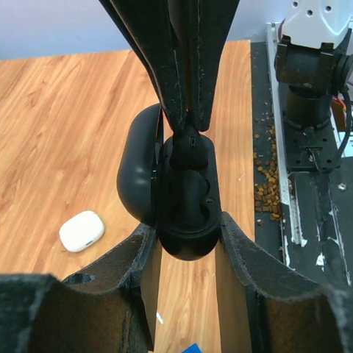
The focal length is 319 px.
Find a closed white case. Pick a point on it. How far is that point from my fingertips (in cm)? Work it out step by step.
Where the fingertips would meet: pixel (190, 216), depth: about 14.9 cm
Closed white case: pixel (80, 230), depth: about 39.5 cm
Forward = object depth - fingertip depth = 39.5 - 14.9 = 24.6 cm
Right of the fingertips: about -13.9 cm
Down from the fingertips: about 4.6 cm
Straight-line distance = sqrt(forward^2 + right^2 + down^2) = sqrt(24.6^2 + (-13.9)^2 + 4.6^2) = 28.6 cm
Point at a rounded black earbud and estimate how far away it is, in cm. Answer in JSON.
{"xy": [192, 147], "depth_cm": 13.3}
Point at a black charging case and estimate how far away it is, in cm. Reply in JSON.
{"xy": [192, 213], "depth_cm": 11.6}
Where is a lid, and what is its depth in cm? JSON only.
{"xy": [138, 165], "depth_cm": 10.9}
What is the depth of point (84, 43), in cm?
76.4
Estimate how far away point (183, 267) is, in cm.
37.1
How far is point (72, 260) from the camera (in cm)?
39.6
